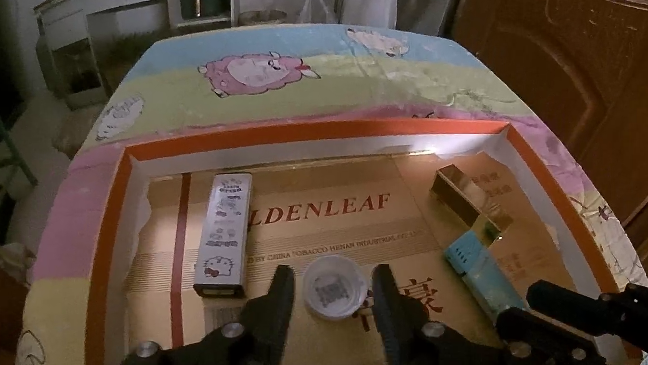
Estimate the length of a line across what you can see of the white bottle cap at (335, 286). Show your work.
Physical size ≈ 3.2 cm
Edges: (335, 254), (335, 320)
Apparent size = 320 - 254 = 66 px
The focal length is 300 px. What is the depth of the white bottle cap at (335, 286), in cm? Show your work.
Depth = focal length × physical size / apparent size = 300 × 3.2 / 66 = 14.5 cm
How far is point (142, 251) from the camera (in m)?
0.144
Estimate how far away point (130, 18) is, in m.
1.189
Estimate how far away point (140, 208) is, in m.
0.161
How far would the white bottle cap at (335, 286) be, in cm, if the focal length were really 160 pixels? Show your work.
Depth = focal length × physical size / apparent size = 160 × 3.2 / 66 = 7.8 cm
